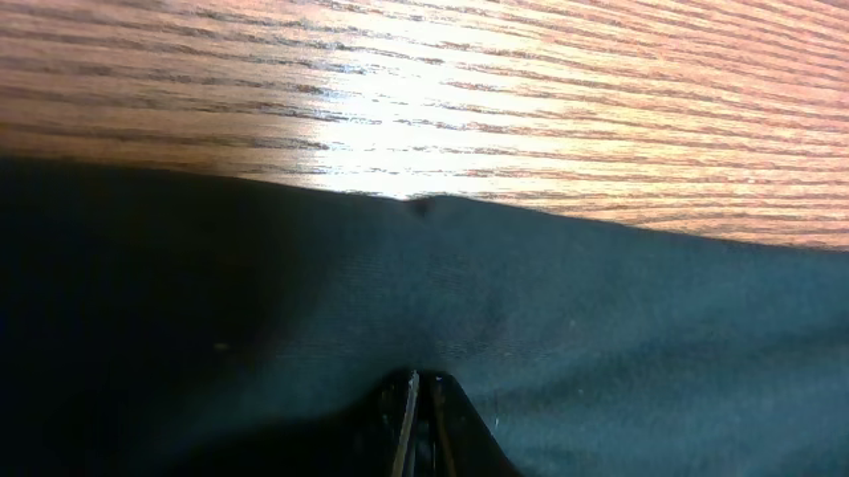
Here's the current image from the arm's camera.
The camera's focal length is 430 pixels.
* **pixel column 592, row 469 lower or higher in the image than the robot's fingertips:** lower
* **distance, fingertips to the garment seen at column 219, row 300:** 1.8 in
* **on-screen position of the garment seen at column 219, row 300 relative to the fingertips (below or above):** above
